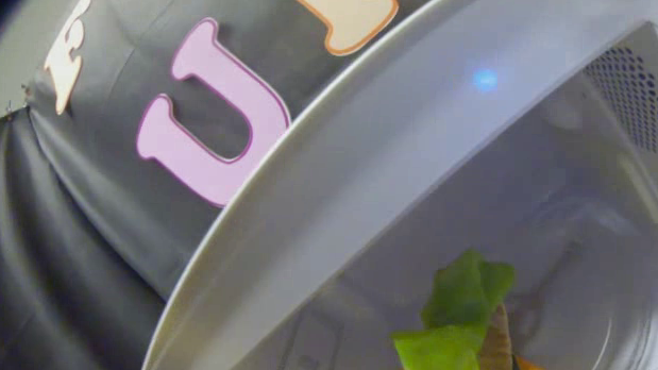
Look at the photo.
Compute the depth of point [175, 265] in camera coordinates.
(A) 39.9 centimetres
(B) 23.1 centimetres
(C) 69.1 centimetres
Answer:
(C) 69.1 centimetres
I need to know which of point [200, 81] and point [518, 86] is farther from the camera.
(A) point [200, 81]
(B) point [518, 86]
Answer:
(A) point [200, 81]
How far does point [235, 89] sit from point [448, 161]?
(A) 84.9 centimetres
(B) 226.3 centimetres
(C) 138.6 centimetres
(D) 52.0 centimetres
Answer:
(D) 52.0 centimetres
What's the distance from my viewpoint to point [280, 30]?
(A) 46.8 centimetres
(B) 26.0 centimetres
(C) 14.4 centimetres
Answer:
(A) 46.8 centimetres
Please report the distance between the lens and point [298, 212].
(A) 7.2 centimetres
(B) 14.3 centimetres
Answer:
(A) 7.2 centimetres
Do you think point [448, 161] or point [235, 89] is closer to the camera?
(A) point [235, 89]
(B) point [448, 161]
Answer:
(B) point [448, 161]
Roughly how far is point [518, 86] from point [175, 265] in the actual scene?
(A) 40.6 centimetres
(B) 77.4 centimetres
(C) 21.3 centimetres
Answer:
(B) 77.4 centimetres
